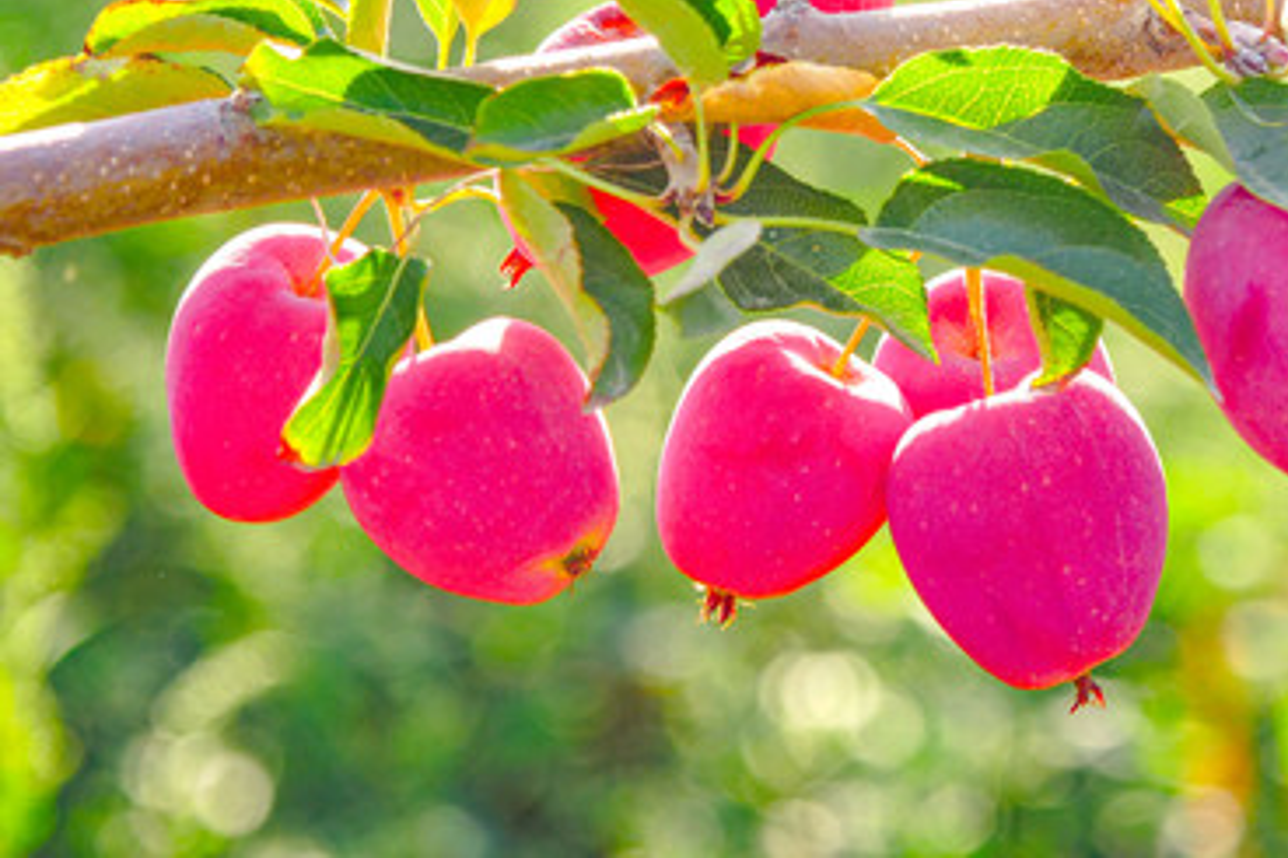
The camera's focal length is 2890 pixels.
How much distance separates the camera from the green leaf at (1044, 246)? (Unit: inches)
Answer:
around 15.6 inches
